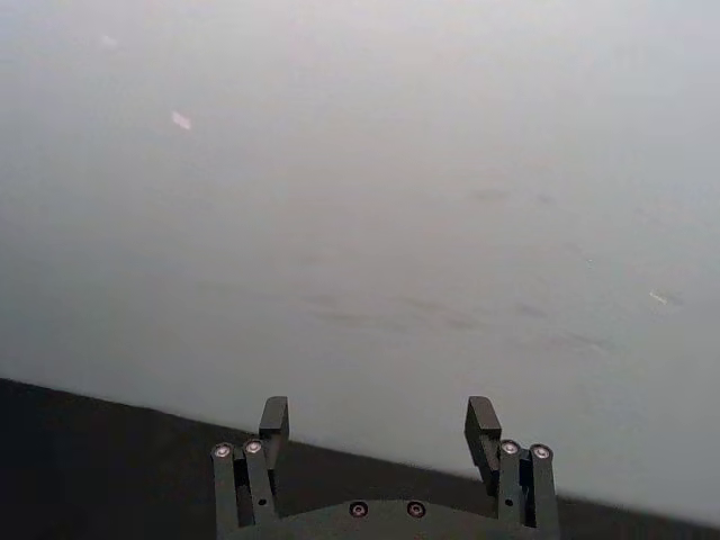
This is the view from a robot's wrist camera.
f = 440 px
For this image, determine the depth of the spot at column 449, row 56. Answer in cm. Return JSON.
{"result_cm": 35.6}

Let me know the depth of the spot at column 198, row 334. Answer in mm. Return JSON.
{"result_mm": 532}

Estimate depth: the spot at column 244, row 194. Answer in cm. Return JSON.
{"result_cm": 45.7}

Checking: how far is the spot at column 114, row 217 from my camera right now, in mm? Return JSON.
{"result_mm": 525}

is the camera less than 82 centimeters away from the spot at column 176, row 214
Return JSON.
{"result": true}

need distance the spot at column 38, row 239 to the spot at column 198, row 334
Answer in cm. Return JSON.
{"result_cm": 26.2}

